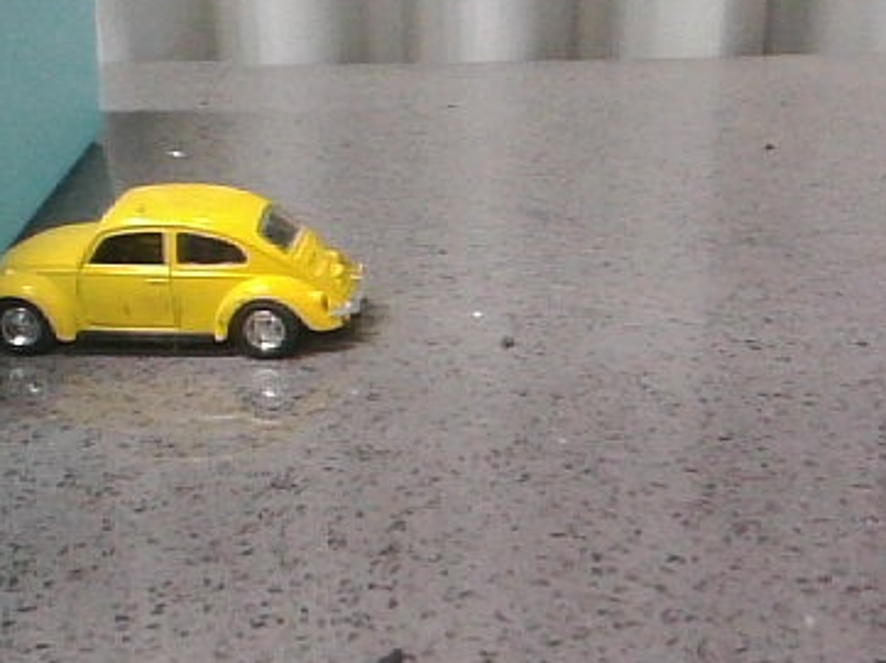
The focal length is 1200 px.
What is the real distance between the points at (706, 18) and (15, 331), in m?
0.51
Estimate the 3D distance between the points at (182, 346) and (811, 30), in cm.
58.2
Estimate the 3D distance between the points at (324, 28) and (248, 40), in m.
0.06
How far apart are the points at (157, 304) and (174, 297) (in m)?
0.005
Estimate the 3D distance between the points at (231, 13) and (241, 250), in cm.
50.1
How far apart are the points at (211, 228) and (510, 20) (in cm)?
43.6
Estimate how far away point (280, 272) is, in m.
0.33
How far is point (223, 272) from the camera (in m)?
0.33
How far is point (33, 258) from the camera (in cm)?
33.3
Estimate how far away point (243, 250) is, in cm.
32.6
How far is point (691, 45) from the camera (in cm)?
71.7
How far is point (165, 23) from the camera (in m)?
0.76
